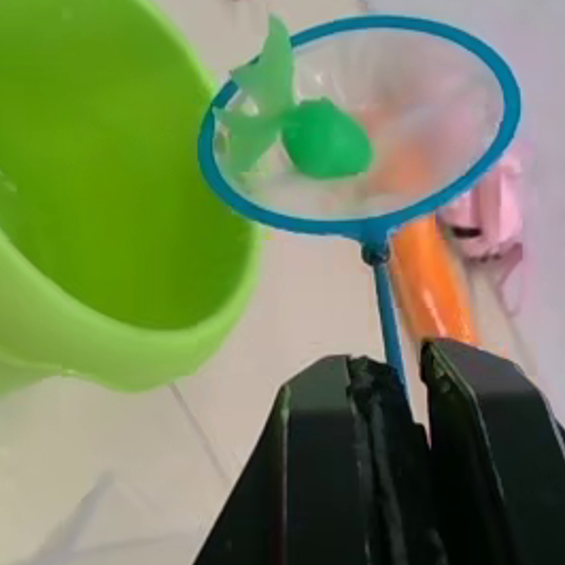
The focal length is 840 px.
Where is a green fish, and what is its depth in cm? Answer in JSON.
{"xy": [323, 134], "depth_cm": 19.5}
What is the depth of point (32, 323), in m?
0.185
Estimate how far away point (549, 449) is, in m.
0.067
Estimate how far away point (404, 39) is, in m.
0.202
